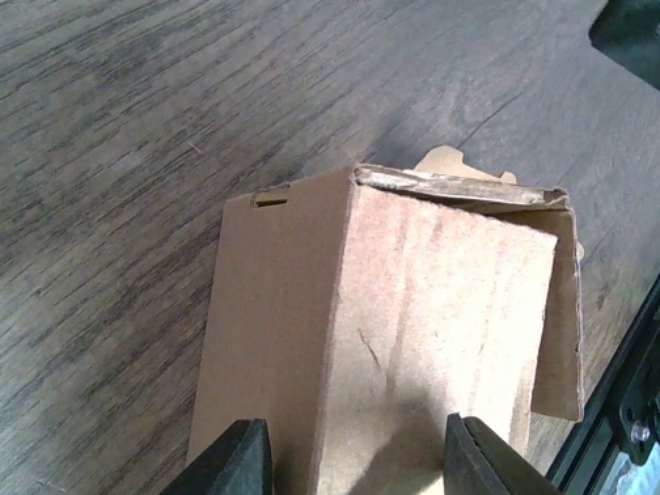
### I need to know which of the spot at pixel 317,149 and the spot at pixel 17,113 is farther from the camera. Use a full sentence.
For the spot at pixel 317,149 versus the spot at pixel 17,113, the deeper object is the spot at pixel 317,149.

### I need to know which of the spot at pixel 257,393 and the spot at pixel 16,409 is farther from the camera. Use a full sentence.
For the spot at pixel 257,393 versus the spot at pixel 16,409, the deeper object is the spot at pixel 16,409.

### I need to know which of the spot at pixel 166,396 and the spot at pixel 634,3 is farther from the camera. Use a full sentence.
For the spot at pixel 166,396 versus the spot at pixel 634,3, the deeper object is the spot at pixel 166,396.

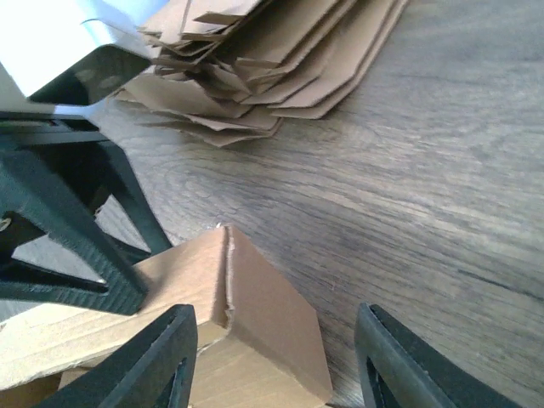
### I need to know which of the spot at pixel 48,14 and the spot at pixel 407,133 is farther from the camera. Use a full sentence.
For the spot at pixel 48,14 versus the spot at pixel 407,133, the deeper object is the spot at pixel 407,133.

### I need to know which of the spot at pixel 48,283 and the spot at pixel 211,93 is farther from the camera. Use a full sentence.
For the spot at pixel 48,283 versus the spot at pixel 211,93, the deeper object is the spot at pixel 211,93.

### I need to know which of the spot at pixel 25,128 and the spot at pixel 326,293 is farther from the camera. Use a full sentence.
For the spot at pixel 25,128 versus the spot at pixel 326,293, the deeper object is the spot at pixel 326,293.

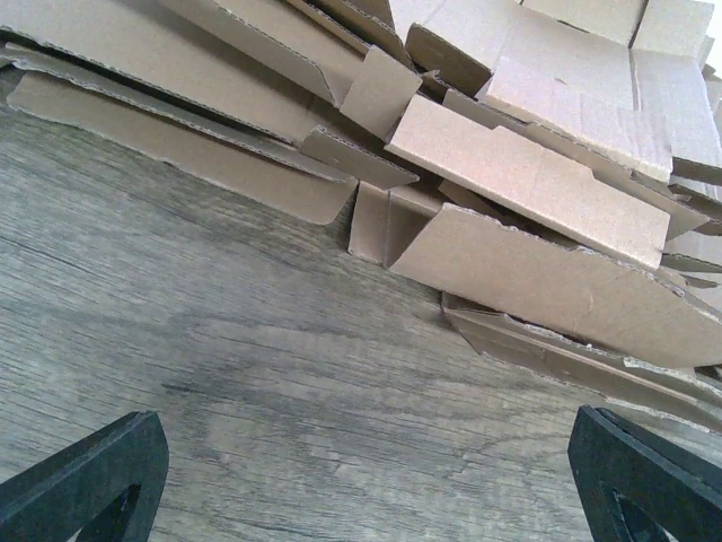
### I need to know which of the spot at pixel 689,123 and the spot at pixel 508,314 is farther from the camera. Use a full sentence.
For the spot at pixel 689,123 versus the spot at pixel 508,314, the deeper object is the spot at pixel 689,123.

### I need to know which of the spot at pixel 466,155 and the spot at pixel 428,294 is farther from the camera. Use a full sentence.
For the spot at pixel 466,155 versus the spot at pixel 428,294, the deeper object is the spot at pixel 428,294.

